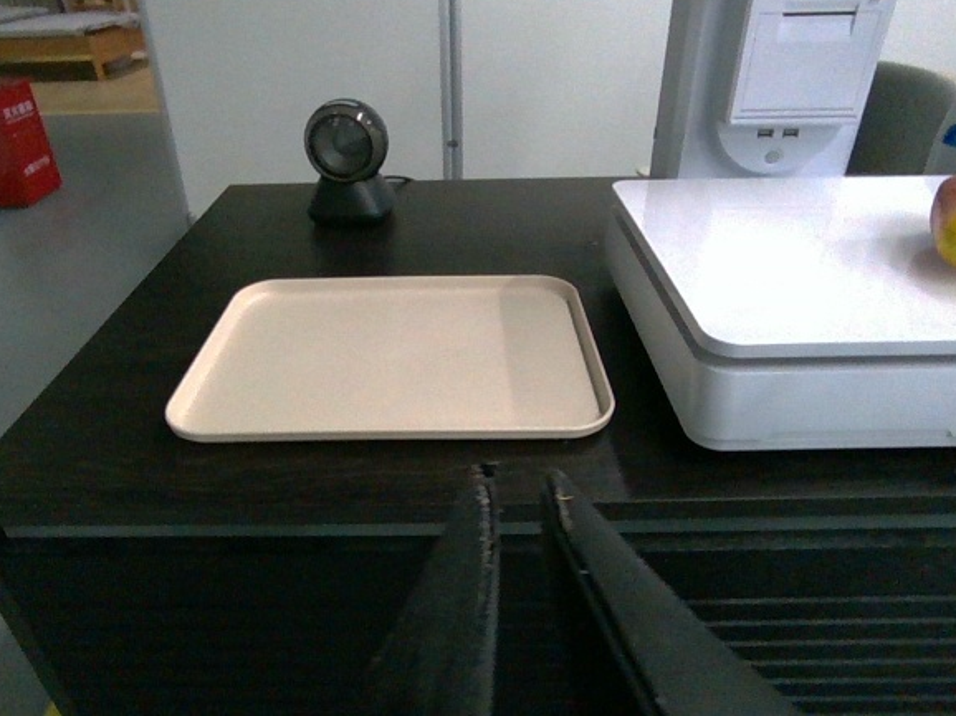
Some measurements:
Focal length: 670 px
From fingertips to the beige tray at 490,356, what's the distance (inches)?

16.2

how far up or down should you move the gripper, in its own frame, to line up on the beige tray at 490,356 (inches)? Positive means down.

8.1

